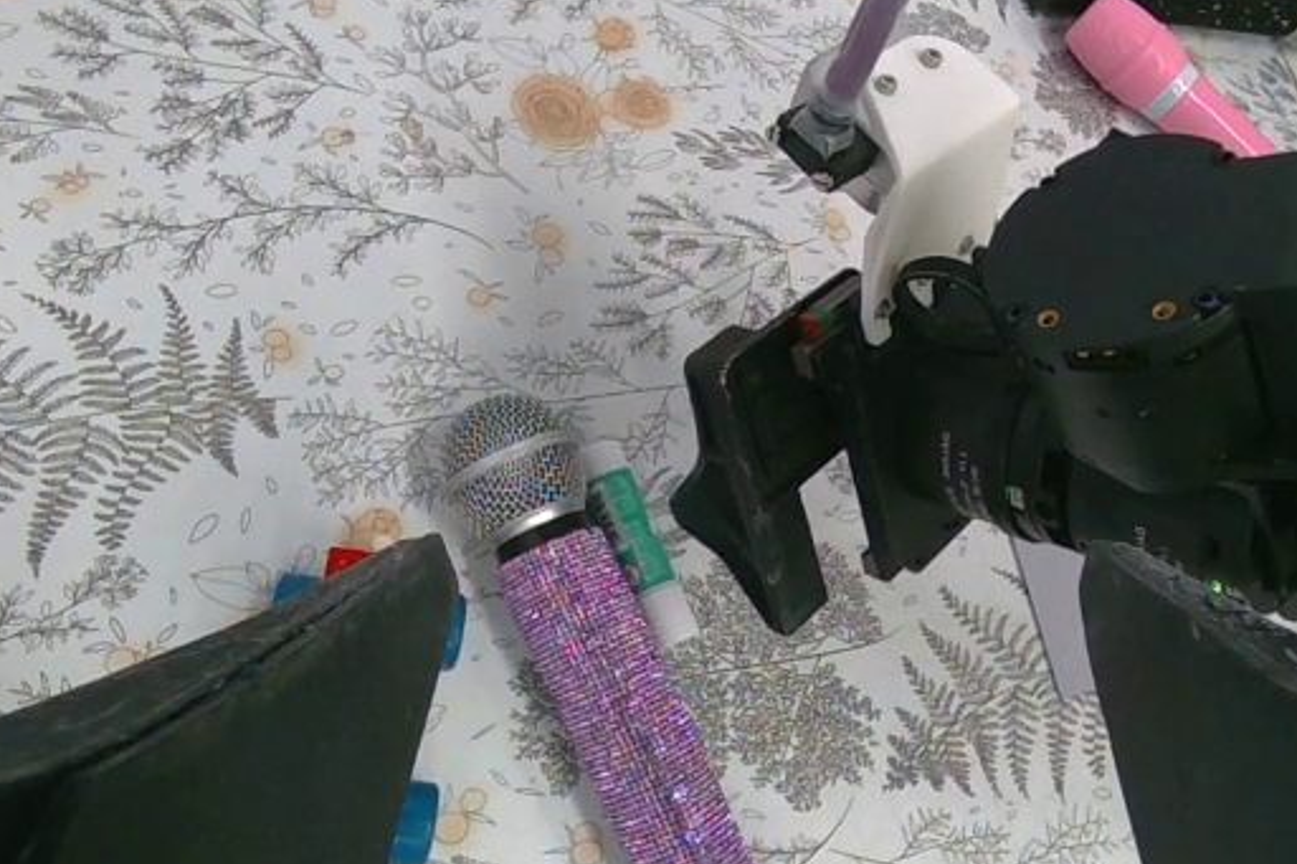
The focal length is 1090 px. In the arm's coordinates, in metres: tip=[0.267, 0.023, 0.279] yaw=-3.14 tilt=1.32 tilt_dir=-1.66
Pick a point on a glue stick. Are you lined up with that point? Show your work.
Glue stick: at (614, 487)
Going straight down, the gripper lands at: (505, 786)
Offset right in the image ≈ 0.027 m
Offset up in the image ≈ 0.108 m
Image right, in the arm's axes = (cos(yaw), sin(yaw)) = (cos(-3.14), sin(-3.14)) = (-1.000, -0.002)
Image up, in the arm's axes = (-sin(yaw), cos(yaw)) = (0.002, -1.000)
Move = offset right * image right + offset up * image up = 0.027 * (-1.000, -0.002) + 0.108 * (0.002, -1.000) = (-0.027, -0.108) m
New position = tip + move = (0.267, 0.023) + (-0.027, -0.108) = (0.240, -0.085) m
Distance to move = sqrt((-0.027)^2 + (-0.108)^2) = 0.111 m
Lined up (within 0.02 m)? 0.111 >= 0.02, so no
